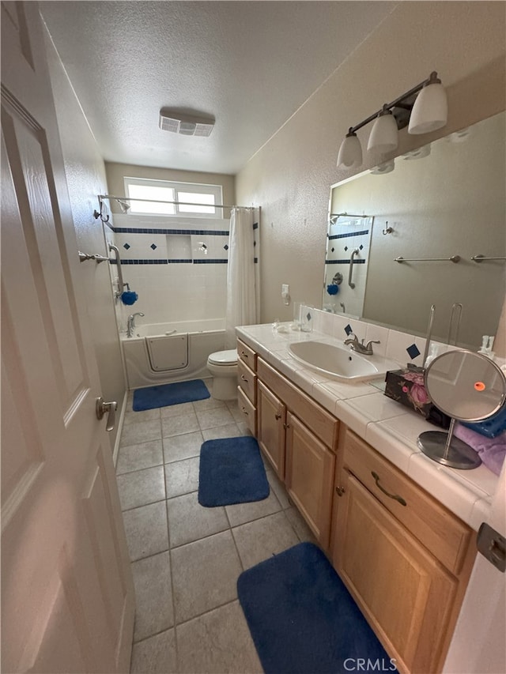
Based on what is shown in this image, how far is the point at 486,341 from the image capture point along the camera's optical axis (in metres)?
1.02

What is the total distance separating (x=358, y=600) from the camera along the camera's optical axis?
1038 mm

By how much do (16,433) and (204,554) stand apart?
1322mm

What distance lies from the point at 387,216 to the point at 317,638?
1898 millimetres

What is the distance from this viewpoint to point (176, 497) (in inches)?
65.9

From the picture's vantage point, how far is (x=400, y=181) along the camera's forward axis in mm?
1315

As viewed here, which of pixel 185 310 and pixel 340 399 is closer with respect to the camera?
pixel 340 399

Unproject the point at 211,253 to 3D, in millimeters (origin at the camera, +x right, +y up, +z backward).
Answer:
(-574, 1158, -3689)

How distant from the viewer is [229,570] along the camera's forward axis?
1273 mm

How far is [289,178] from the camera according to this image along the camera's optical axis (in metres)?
2.21

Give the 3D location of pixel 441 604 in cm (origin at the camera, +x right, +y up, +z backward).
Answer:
(50, -71, -71)

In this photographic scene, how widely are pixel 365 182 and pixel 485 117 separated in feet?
1.89

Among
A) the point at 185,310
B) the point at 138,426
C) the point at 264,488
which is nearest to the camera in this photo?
the point at 264,488

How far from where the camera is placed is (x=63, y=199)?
2.40 ft

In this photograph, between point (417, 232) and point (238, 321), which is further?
point (238, 321)

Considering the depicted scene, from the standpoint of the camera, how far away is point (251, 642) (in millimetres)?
1029

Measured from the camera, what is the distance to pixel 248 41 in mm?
1389

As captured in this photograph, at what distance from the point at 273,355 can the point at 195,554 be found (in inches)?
42.7

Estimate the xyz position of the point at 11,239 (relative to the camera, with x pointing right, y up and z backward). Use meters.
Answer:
(-0.41, 0.17, -0.45)

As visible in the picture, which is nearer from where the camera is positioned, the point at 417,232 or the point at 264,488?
the point at 417,232

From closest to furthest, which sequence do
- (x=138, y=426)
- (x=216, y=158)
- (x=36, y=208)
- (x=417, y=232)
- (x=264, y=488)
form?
(x=36, y=208) < (x=417, y=232) < (x=264, y=488) < (x=138, y=426) < (x=216, y=158)

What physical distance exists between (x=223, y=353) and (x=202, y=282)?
1.37 m

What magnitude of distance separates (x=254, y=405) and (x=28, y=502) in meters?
1.58
